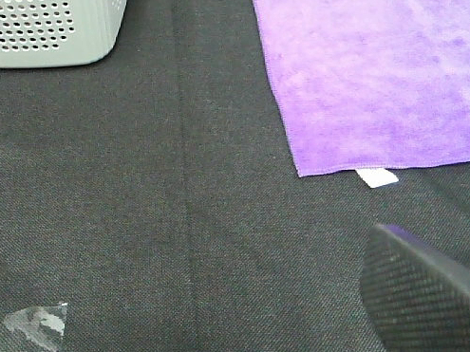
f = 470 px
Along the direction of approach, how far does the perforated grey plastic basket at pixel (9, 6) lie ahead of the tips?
14.6 inches
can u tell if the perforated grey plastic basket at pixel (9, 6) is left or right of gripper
left
